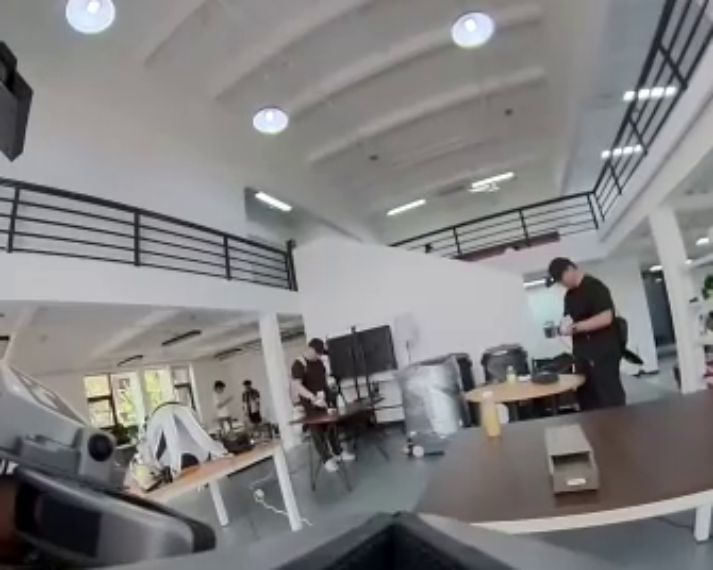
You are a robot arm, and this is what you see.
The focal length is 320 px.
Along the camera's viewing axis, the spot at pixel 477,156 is 6.88 m out.
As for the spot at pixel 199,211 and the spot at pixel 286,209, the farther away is the spot at pixel 286,209.
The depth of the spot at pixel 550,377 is 2.15 m.
